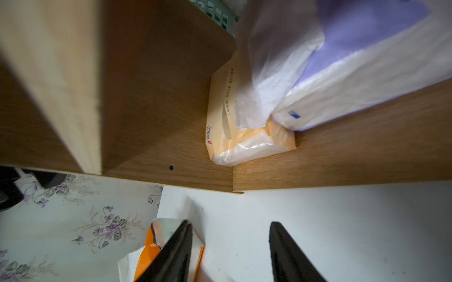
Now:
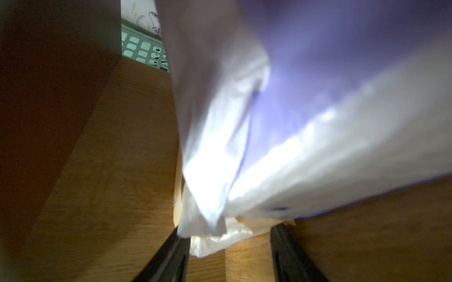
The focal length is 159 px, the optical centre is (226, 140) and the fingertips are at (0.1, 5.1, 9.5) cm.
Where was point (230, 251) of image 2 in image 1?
[240, 164]
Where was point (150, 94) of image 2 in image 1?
[191, 31]
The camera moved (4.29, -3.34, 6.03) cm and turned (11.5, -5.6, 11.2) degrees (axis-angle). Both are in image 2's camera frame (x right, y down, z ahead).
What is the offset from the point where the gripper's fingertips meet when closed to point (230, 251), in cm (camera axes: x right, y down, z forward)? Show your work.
In image 1: (240, 164)
Lens distortion: small
Corrected for the turn = (240, 164) rotated by (-11.5, 5.6, -11.2) degrees = (265, 194)
Parallax in y = 194 - 251 = -57 px
Pixels from centre = 194 - 140 = 54 px
Depth = (focal length · move down - pixels from centre · move ahead) / parallax = (159 · (-3.34) - 54 · 6.03) / (-57) = (-531.06 - 325.62) / (-57) = -856.68 / (-57) = 15.0 cm
Right of the camera ≈ 0.4 cm
Down from the camera ≈ 9.9 cm
From the fingertips = (right, down, depth) - fingertips = (0.4, 9.9, 15.0) - (0.1, 5.1, 9.5) = (0.3, 4.8, 5.5) cm
Between the fingers? no
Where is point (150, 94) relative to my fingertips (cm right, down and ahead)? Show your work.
In image 1: (191, 31)
Lens distortion: small
Corrected for the turn = (191, 31) rotated by (-11.5, 5.6, -11.2) degrees = (195, 80)
Parallax in x = 195 - 150 = 45 px
Pixels from centre = 195 - 226 = -31 px
Depth = (focal length · move right - pixels from centre · move ahead) / parallax = (159 · 4.29 - (-31) · 6.03) / 45 = (682.11 - (-186.93)) / 45 = 869.04 / 45 = 19.3 cm
Right of the camera ≈ -9.2 cm
Down from the camera ≈ -5.3 cm
From the fingertips = (right, down, depth) - fingertips = (-9.2, -5.3, 19.3) - (0.1, 5.1, 9.5) = (-9.3, -10.4, 9.8) cm
Between the fingers? no
